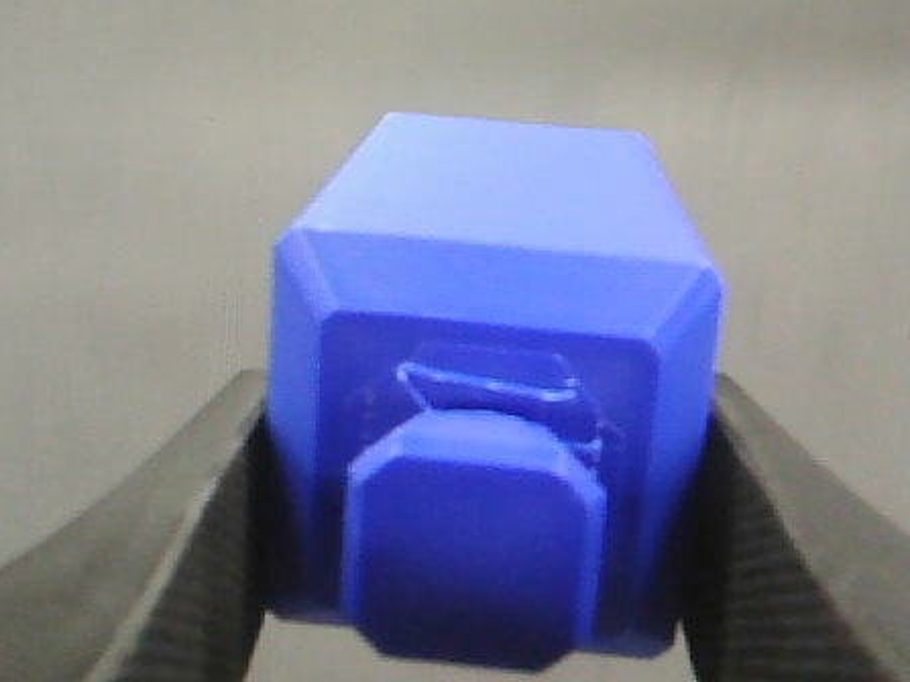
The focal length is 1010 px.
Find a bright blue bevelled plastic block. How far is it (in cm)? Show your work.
Location: (497, 292)
Opposite edges: (272, 375), (706, 410)
Span in the image = sqrt((706 - 272)^2 + (410 - 375)^2) = 435 px
True span: about 4.6 cm
Depth = focal length * true span / span in the image = 1010 * 4.6 / 435 = 10.7 cm
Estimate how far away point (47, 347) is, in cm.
48.2
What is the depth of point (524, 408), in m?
0.100
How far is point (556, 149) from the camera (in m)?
0.161
